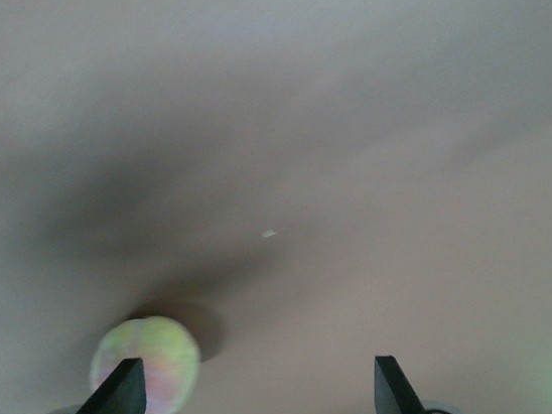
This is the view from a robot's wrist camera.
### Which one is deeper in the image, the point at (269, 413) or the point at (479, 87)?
the point at (269, 413)

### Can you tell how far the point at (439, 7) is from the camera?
23.4 centimeters

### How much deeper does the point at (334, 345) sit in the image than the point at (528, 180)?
6.1 centimeters

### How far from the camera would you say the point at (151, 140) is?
25.9 centimeters

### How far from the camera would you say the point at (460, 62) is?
24.9 centimeters

